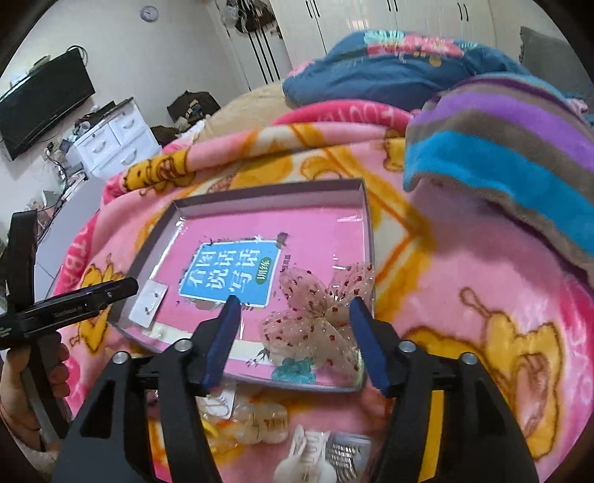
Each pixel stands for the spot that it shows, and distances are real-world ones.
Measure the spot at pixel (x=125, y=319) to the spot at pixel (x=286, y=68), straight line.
Approx. 320.8 centimeters

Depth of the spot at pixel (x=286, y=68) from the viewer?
Approx. 233.3 centimeters

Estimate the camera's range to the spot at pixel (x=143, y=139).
Approx. 117.4 centimeters

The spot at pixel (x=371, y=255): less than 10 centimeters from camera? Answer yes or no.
No

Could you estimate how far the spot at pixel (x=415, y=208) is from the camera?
Approx. 25.1 centimeters

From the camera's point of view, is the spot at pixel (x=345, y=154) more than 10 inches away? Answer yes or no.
Yes

